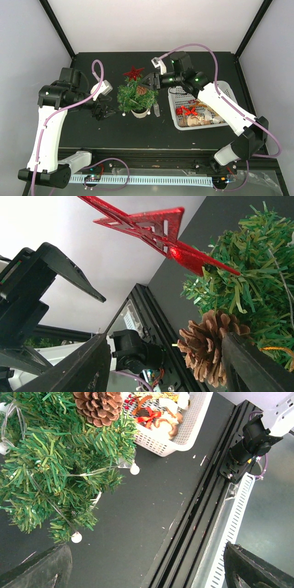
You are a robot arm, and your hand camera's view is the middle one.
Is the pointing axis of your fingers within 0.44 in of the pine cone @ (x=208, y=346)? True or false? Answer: False.
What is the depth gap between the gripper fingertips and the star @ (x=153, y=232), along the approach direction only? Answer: 0.02 m.
